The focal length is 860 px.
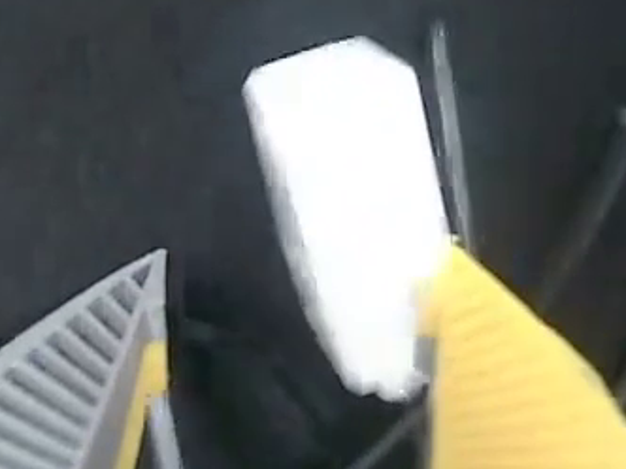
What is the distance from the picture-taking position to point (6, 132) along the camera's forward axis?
0.444 ft

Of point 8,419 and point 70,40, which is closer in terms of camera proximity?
point 8,419

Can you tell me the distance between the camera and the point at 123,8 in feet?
0.432

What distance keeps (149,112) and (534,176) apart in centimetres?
6.8

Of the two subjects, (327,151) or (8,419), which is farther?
(327,151)

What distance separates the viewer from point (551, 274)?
6.42 inches

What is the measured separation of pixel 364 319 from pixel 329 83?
0.112ft

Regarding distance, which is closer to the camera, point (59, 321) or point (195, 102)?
point (59, 321)

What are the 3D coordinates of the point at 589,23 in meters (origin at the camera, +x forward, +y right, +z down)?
(0.148, 0.046, -0.036)

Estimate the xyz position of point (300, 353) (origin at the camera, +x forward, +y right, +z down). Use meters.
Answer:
(0.159, -0.002, 0.021)

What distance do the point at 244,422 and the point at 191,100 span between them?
2.41 inches

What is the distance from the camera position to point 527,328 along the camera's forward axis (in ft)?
0.375

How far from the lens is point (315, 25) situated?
13.9 cm

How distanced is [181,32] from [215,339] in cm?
5.5

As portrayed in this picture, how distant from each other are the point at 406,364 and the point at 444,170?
0.039 metres

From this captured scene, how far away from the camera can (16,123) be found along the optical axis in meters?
0.135

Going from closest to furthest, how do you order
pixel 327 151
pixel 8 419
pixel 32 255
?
pixel 8 419
pixel 327 151
pixel 32 255

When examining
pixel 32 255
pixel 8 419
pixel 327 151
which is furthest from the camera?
pixel 32 255

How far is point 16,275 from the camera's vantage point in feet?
0.472

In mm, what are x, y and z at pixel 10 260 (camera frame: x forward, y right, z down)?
(143, -51, 5)

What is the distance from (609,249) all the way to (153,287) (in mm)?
87

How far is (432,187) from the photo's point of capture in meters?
0.126

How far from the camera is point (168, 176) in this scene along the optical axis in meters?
0.143
